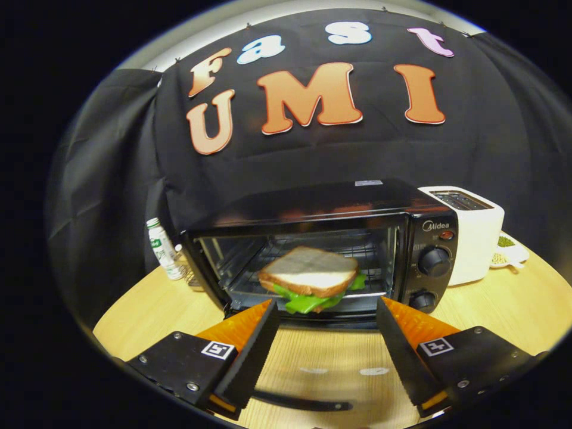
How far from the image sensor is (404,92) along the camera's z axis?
0.431m

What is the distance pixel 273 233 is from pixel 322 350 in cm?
18.3

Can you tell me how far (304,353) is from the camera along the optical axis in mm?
187

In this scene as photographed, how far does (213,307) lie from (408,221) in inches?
13.89

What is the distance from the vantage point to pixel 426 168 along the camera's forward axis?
1.629 feet

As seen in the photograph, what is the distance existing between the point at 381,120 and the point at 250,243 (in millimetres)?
559

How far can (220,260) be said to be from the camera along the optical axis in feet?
0.836

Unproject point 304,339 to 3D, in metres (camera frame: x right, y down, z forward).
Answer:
(0.014, 0.191, 0.210)

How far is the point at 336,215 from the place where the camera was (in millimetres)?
166

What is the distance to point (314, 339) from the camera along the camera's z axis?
0.683 ft

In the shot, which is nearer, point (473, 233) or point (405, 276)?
point (405, 276)

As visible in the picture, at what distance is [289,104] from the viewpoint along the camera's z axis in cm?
56.8

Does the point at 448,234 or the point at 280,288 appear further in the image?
the point at 280,288

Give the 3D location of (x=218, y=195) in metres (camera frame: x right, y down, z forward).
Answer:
(-0.279, -0.088, 0.763)

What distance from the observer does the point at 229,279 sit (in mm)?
263

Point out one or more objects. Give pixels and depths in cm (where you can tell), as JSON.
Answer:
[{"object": "small dish", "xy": [507, 253]}, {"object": "wooden counter", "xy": [510, 310]}, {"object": "sandwich", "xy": [308, 278], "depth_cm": 19.6}, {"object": "white toaster", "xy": [468, 235], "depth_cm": 19.0}, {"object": "toaster oven", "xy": [319, 250], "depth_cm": 25.2}, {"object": "small bottle", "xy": [161, 247], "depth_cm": 40.0}]

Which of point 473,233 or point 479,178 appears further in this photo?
point 479,178

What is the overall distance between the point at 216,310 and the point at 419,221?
35.2 cm
